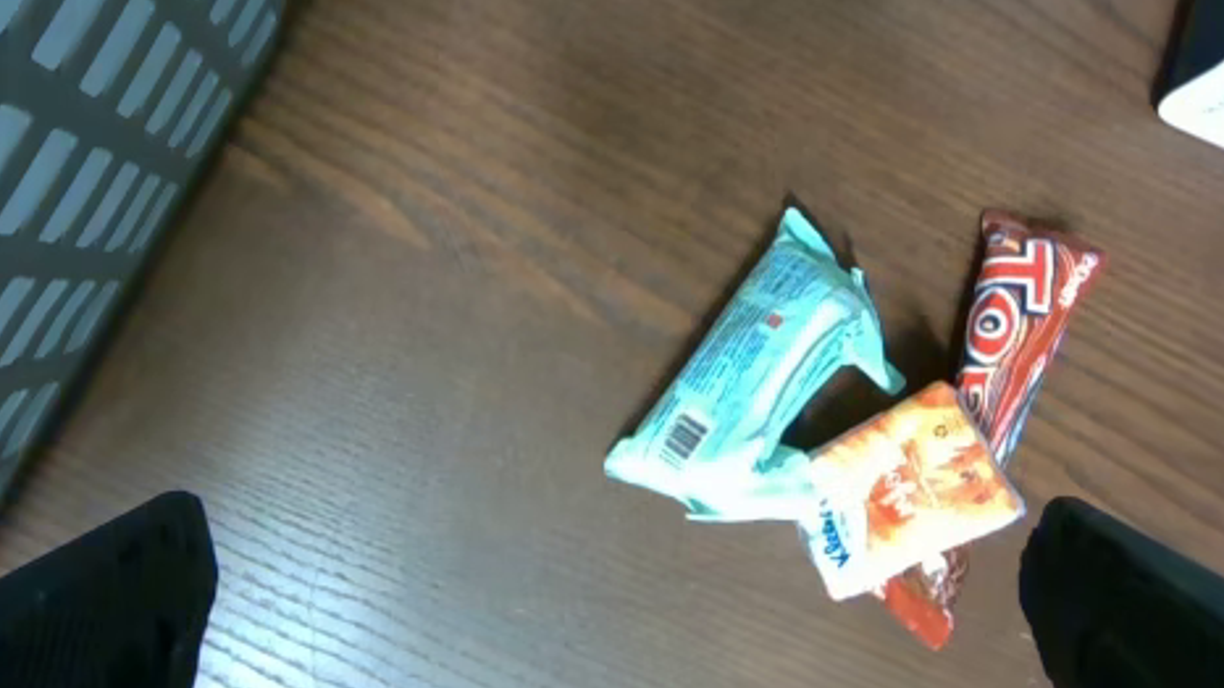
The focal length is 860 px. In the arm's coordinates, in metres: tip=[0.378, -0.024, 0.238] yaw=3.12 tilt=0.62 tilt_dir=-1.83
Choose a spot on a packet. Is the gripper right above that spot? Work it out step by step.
Packet: pixel (797, 329)
Going straight down, the gripper lands at: (504, 416)
Gap right in the image ≈ 0.104 m
Gap up in the image ≈ 0.034 m
Image right, in the arm's axes = (cos(yaw), sin(yaw)) = (cos(3.12), sin(3.12)) = (-1.000, 0.022)
Image up, in the arm's axes = (-sin(yaw), cos(yaw)) = (-0.022, -1.000)
Move = gap right × image right + gap up × image up = 0.104 × (-1.000, 0.022) + 0.034 × (-0.022, -1.000) = (-0.105, -0.032) m
Goal = tip + move = (0.378, -0.024) + (-0.105, -0.032) = (0.273, -0.056) m
Distance to move = √((-0.105)² + (-0.032)²) = 0.110 m
Lined up (within 0.02 m)? 0.110 ≥ 0.02, so no
